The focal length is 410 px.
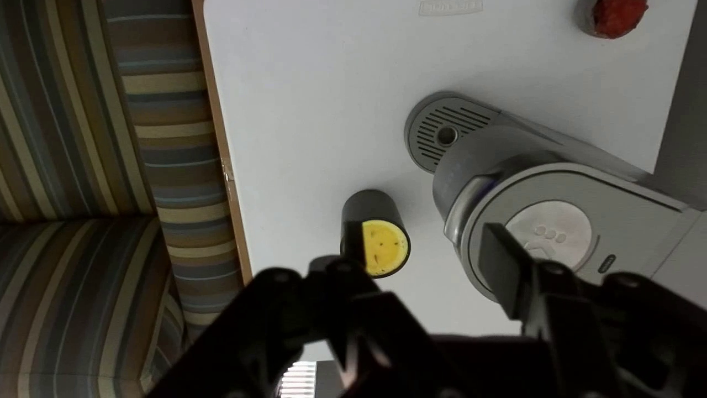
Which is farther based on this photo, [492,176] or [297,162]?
[297,162]

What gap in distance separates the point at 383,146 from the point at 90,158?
0.63 metres

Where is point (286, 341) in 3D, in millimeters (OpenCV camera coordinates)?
(-19, 40, 115)

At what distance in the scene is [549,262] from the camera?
13.0 centimetres

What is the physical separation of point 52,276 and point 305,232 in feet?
1.63

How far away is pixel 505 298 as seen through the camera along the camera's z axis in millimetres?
144

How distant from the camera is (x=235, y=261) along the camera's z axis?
70.4 cm

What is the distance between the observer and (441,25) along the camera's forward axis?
0.51m

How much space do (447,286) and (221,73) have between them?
0.47 metres

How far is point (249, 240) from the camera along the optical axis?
0.62 metres

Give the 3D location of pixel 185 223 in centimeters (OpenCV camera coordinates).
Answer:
(-27.6, 3.7, 66.5)

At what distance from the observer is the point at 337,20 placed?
49.9 centimetres

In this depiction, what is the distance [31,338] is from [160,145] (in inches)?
15.66

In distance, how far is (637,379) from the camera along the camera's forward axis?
11.2 centimetres

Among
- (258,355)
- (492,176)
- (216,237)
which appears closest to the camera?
(258,355)

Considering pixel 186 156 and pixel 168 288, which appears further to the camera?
pixel 168 288

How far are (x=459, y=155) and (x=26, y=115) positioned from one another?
85.7 cm

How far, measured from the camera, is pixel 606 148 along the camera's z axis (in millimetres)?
579

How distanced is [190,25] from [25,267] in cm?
56.9

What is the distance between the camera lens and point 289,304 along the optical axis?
109 mm

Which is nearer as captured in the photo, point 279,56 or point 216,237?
point 279,56

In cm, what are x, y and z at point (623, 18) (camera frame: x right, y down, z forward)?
(29.4, -19.9, 44.3)

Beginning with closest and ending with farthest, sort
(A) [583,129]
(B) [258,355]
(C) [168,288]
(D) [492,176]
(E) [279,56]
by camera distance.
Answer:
(B) [258,355]
(D) [492,176]
(E) [279,56]
(A) [583,129]
(C) [168,288]
